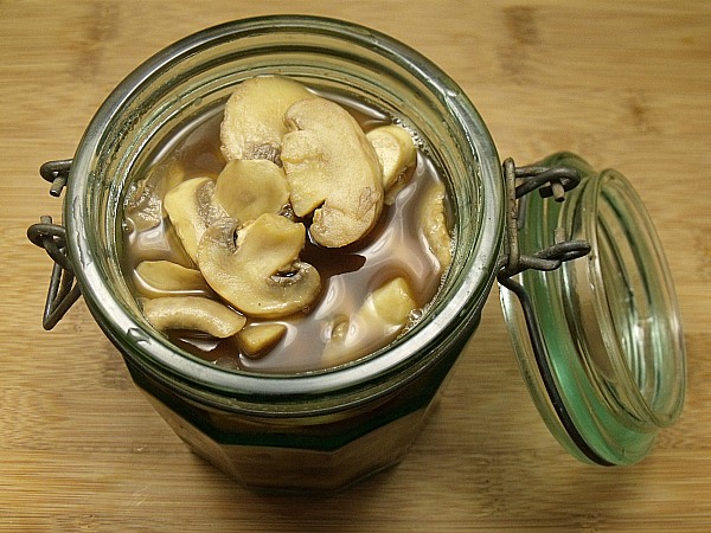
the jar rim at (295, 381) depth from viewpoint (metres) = 0.276
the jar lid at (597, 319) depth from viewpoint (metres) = 0.332
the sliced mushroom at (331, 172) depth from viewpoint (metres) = 0.301
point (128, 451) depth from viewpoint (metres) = 0.364
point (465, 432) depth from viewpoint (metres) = 0.371
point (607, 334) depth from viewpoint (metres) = 0.333
